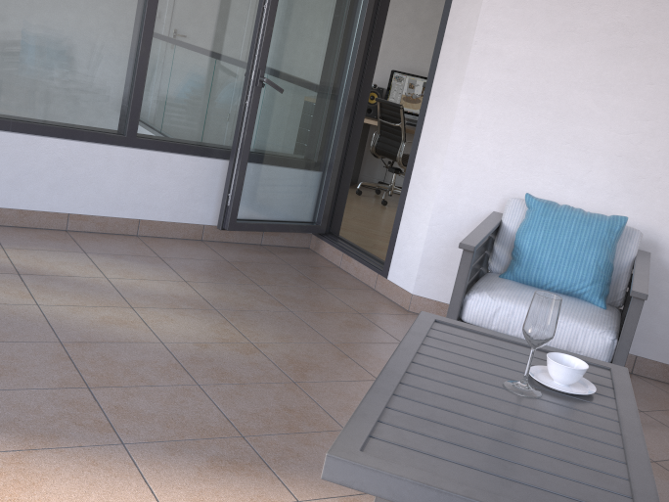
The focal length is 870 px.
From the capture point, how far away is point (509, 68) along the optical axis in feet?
14.3

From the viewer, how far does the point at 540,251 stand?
3978 mm

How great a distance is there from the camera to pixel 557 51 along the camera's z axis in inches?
168

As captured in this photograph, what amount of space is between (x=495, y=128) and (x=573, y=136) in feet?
1.28

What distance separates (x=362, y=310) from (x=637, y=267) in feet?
4.60

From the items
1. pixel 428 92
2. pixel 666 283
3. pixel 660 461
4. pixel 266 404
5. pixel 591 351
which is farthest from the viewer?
pixel 428 92

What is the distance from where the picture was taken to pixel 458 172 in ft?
14.7

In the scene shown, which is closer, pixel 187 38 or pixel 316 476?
pixel 316 476

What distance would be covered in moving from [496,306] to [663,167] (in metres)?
1.24

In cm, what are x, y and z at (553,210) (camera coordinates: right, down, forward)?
(102, -19, 403)

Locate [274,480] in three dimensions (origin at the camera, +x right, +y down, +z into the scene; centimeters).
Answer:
(-18, 69, 261)

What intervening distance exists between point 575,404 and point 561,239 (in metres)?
1.66

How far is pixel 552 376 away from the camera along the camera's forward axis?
2532 mm

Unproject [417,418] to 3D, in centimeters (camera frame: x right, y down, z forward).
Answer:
(20, 40, 209)

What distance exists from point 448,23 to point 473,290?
1547 mm

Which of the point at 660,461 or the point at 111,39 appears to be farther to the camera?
the point at 111,39

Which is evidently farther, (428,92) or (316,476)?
(428,92)

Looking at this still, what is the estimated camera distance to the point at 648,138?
4.23 metres

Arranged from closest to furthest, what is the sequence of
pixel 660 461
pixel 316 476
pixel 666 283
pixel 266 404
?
pixel 316 476, pixel 266 404, pixel 660 461, pixel 666 283

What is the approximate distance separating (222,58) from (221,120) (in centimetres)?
36

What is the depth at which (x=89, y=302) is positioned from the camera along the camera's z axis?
377cm

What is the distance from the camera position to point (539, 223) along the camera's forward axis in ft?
13.2

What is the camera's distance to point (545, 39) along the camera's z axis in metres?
4.27
